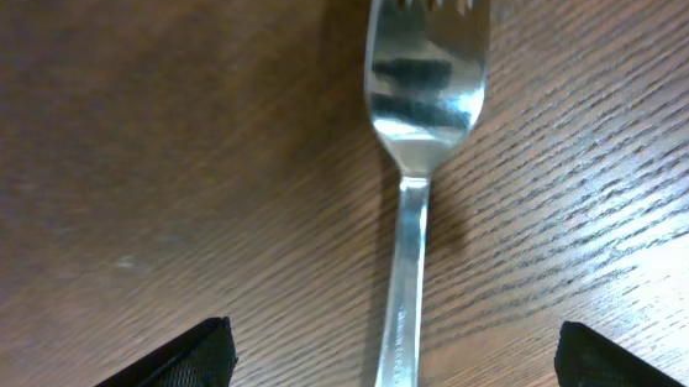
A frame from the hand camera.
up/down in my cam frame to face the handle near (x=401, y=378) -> Down.
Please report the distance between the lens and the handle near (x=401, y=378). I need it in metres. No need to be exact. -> 0.13 m.
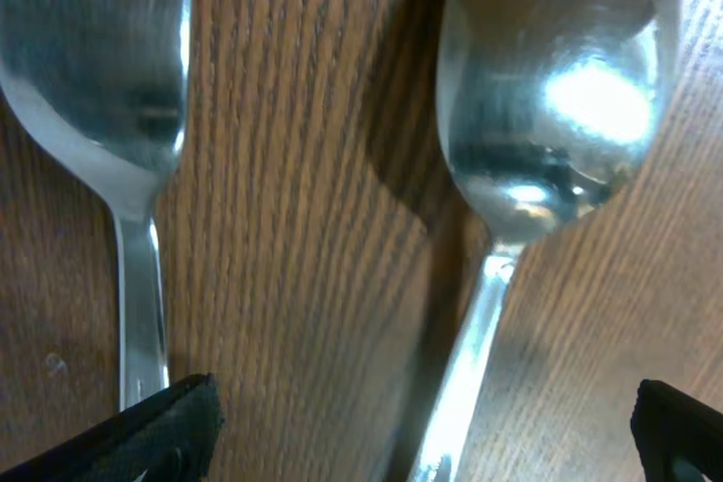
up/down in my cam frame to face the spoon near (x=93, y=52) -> Up.
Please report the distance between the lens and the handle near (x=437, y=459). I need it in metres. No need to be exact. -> 0.12 m.
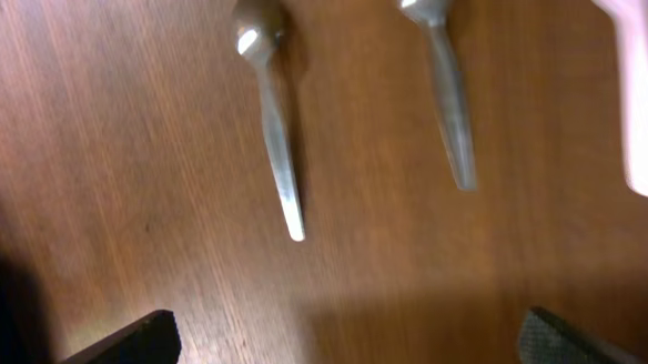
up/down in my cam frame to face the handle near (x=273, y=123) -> Up.
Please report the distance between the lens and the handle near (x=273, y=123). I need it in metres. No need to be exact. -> 0.20 m.
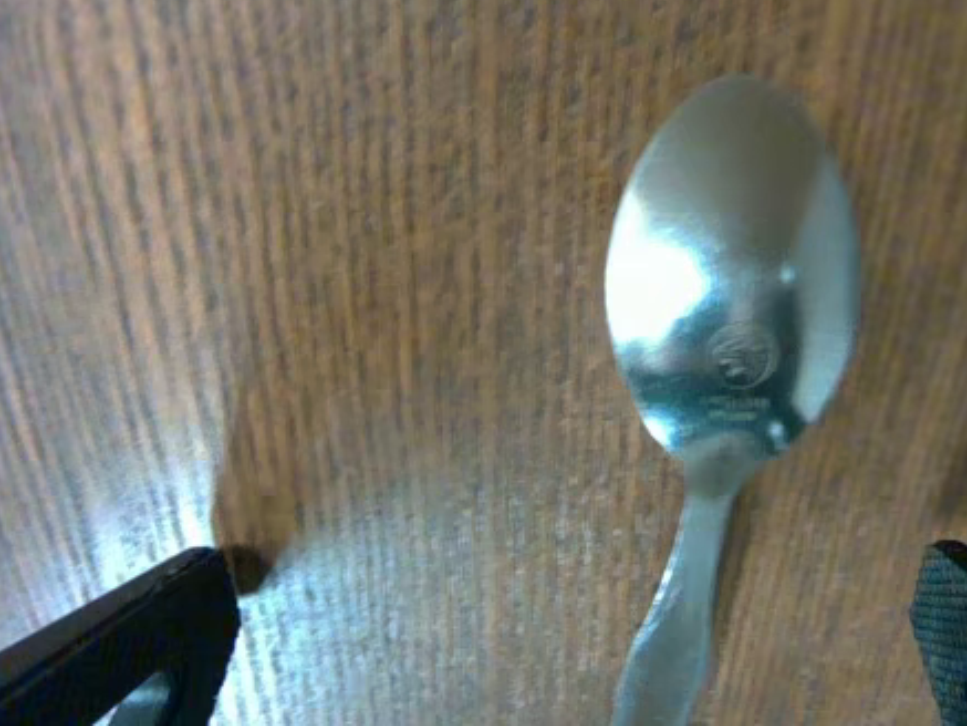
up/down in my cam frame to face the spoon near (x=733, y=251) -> Up.
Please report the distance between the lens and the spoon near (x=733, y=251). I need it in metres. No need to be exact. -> 0.08 m.
